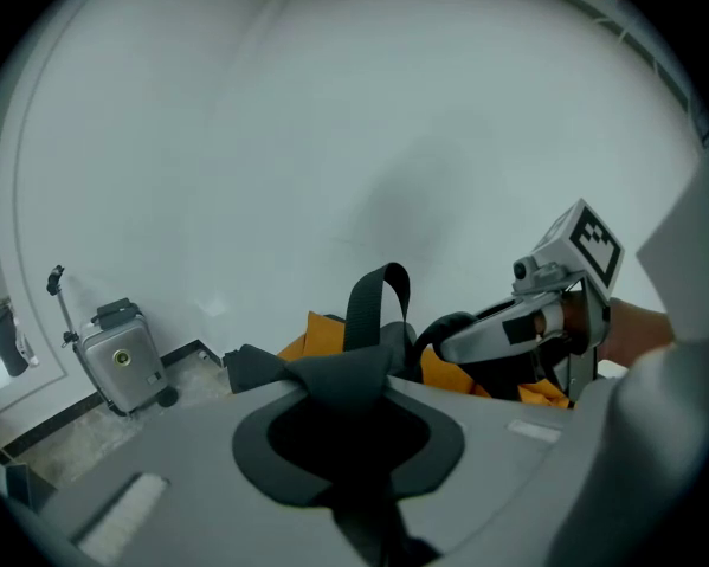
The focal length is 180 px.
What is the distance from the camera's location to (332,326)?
566 millimetres

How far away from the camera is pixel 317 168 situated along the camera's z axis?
1.961 ft

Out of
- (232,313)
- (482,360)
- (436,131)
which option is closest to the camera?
(482,360)

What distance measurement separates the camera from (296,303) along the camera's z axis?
0.76 meters

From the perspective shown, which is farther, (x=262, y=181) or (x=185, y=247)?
(x=185, y=247)

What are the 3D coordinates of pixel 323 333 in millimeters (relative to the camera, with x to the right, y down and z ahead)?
(-100, 162, 561)

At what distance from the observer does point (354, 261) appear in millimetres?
633

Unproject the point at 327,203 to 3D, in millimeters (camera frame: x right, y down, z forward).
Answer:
(-98, -295, 617)

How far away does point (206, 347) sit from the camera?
101.1 centimetres

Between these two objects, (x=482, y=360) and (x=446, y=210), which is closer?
(x=482, y=360)

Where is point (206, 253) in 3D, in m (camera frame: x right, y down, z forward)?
(-0.918, -0.190, 0.912)

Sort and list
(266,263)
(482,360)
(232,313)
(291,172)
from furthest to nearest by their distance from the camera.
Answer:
(232,313)
(266,263)
(291,172)
(482,360)

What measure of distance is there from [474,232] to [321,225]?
0.52 m

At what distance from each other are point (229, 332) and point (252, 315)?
331 millimetres

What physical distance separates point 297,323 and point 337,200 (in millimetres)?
556

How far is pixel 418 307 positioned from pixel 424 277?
0.10 meters

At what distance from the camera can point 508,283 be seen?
48.5 cm

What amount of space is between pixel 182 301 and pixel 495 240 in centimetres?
158.9

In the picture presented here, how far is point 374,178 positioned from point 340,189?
127 millimetres

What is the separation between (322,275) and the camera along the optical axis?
689 millimetres

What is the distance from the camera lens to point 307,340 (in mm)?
565

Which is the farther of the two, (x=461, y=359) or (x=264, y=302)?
(x=264, y=302)

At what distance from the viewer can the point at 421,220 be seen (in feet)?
1.76
